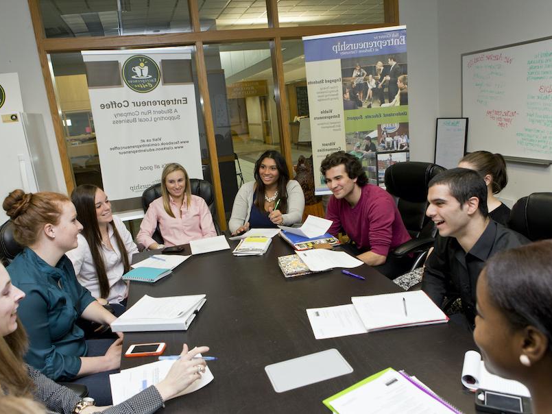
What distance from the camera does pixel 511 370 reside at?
70 cm

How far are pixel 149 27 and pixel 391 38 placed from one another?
2340mm

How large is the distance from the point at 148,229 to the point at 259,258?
1268 mm

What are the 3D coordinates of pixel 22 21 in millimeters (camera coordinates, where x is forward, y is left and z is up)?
(3513, 2181, 1594)

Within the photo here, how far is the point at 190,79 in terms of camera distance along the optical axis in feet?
13.0

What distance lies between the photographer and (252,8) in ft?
14.4

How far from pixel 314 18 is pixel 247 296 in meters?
3.71

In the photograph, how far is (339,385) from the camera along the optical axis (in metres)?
1.11

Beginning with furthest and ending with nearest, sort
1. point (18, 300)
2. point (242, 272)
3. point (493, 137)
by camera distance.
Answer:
1. point (493, 137)
2. point (242, 272)
3. point (18, 300)

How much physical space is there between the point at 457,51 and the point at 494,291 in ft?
14.2

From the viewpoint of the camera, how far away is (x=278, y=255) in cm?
226

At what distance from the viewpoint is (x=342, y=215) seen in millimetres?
2865

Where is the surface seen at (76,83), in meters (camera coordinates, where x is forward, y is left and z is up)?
(3.83, 1.87, 1.16)

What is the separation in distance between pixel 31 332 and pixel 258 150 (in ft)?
10.4

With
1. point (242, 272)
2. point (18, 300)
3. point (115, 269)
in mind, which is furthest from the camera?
point (115, 269)

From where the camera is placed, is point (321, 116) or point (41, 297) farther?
point (321, 116)

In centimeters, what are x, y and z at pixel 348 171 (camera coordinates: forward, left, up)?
(264, -47, 23)

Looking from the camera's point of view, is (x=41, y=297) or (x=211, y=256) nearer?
(x=41, y=297)

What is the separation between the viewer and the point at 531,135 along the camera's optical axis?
356cm

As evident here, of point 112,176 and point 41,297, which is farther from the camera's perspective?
point 112,176

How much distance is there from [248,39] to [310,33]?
0.63 meters

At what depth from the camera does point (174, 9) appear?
403cm

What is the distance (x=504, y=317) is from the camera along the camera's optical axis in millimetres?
676
